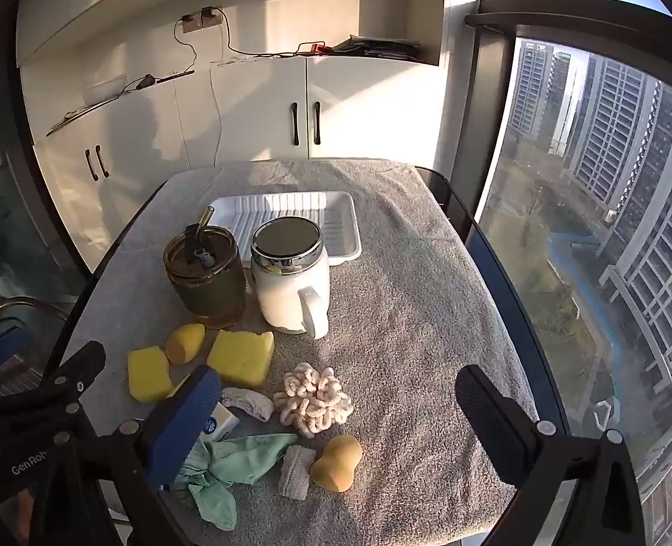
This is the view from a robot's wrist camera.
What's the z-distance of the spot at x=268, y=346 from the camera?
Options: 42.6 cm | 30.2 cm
30.2 cm
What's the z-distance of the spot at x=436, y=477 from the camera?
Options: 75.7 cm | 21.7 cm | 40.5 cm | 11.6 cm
21.7 cm
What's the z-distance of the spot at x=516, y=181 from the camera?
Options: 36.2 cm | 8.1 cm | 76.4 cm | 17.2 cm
76.4 cm
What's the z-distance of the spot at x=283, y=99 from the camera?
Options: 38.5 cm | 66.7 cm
66.7 cm
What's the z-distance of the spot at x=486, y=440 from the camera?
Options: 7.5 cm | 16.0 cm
7.5 cm
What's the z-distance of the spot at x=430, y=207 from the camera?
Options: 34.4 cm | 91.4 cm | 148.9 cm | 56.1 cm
56.1 cm
